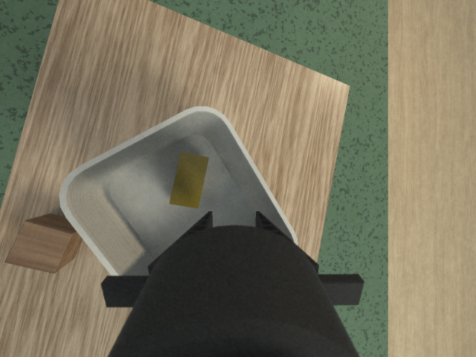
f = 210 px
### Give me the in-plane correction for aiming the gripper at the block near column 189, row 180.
To point right at the block near column 189, row 180, I need to shift 0.040 meters to the left and 0.025 meters up.

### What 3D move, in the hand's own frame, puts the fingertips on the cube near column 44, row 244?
To touch the cube near column 44, row 244, the robot must shift its gripper 0.144 meters to the left, 0.012 meters down and 0.015 meters back.

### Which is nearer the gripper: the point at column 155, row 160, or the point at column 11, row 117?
The fingertips lie closer to one of the point at column 155, row 160 and the point at column 11, row 117: the point at column 155, row 160.

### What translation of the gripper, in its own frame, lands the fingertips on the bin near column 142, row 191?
Relative to the jaws and in their own frame, the bin near column 142, row 191 is 0.090 meters to the left, 0.009 meters up and 0.039 meters forward.

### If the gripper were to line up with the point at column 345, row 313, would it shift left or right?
With the gripper as reference, the point at column 345, row 313 sits to the right.

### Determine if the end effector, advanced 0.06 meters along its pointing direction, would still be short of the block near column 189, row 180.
No

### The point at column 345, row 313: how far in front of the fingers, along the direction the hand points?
Moving straight along its axis, the tool tip reaches the level of the point at column 345, row 313 after 0.052 meters.

